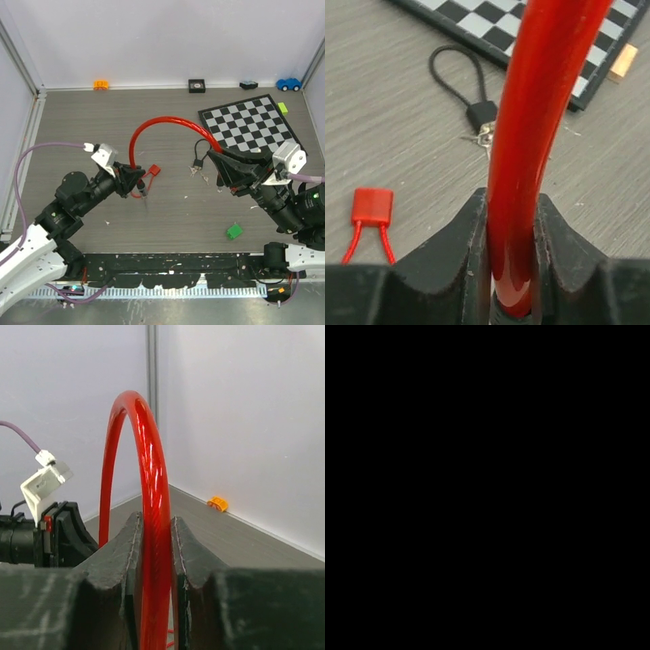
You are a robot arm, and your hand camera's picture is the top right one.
> From the camera, how far is the small red tag at (371, 205)?
Options: 0.375 m | 0.096 m | 0.742 m | 0.189 m
0.375 m
> How far is the spot at (499, 60) from me, looking through this camera?
Options: 0.508 m | 0.198 m | 0.317 m
0.508 m
> closer to camera: the spot at (635, 91) or the spot at (611, 303)?
Options: the spot at (611, 303) | the spot at (635, 91)
the spot at (611, 303)
> quick q: the spot at (383, 306) under 0.059 m from the cam?
Options: Yes | No
Yes
